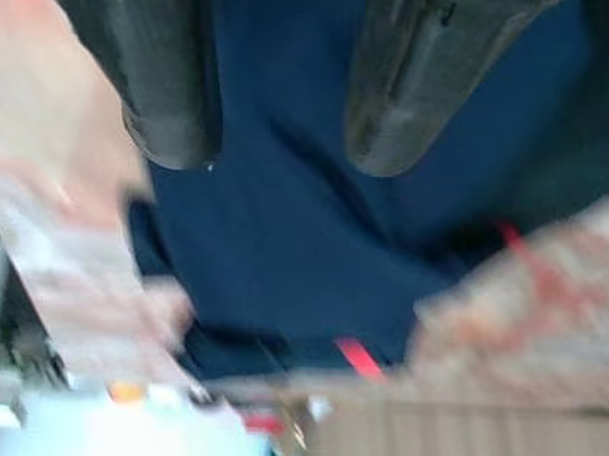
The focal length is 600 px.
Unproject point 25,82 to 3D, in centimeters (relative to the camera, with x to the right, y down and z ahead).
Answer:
(-11.8, -6.2, 24.4)

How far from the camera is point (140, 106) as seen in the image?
72 mm

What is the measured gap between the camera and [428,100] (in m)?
0.074

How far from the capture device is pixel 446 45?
6.3cm

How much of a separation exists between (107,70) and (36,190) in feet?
0.917

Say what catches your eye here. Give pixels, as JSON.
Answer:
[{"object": "dark garment", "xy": [285, 43]}]

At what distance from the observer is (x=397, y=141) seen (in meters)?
0.090

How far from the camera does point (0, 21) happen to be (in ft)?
0.703

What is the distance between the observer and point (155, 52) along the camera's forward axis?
61mm

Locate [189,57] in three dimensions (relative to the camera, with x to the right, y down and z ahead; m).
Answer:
(-0.013, -0.019, 0.064)

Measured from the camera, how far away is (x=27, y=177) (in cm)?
30.6

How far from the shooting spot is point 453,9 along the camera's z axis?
57 millimetres
